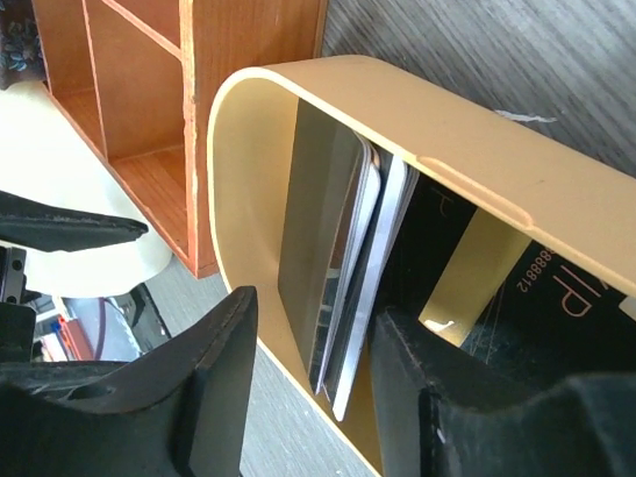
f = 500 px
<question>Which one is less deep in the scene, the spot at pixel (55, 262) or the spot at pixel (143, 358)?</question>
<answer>The spot at pixel (143, 358)</answer>
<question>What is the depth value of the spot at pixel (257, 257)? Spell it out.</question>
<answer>Nineteen centimetres</answer>
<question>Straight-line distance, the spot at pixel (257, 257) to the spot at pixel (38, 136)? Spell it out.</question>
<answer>Twenty-two centimetres</answer>
